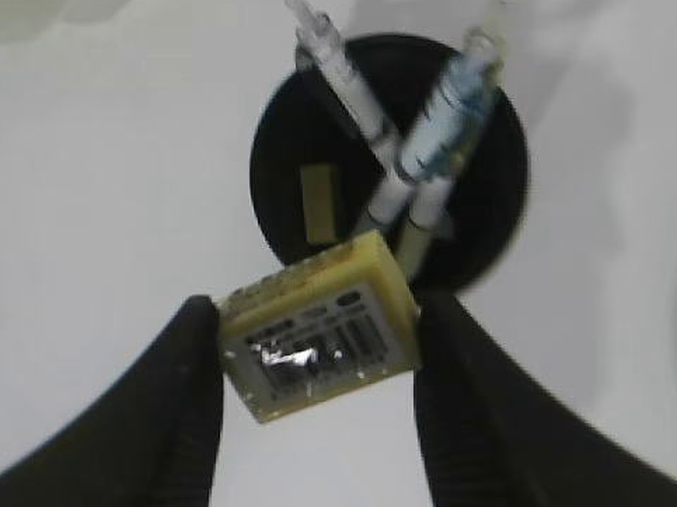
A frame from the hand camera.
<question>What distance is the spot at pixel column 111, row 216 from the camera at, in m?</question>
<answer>0.303 meters</answer>
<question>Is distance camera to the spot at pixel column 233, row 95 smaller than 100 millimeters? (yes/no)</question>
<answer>no</answer>
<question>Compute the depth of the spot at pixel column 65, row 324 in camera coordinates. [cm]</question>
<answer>30.4 centimeters</answer>
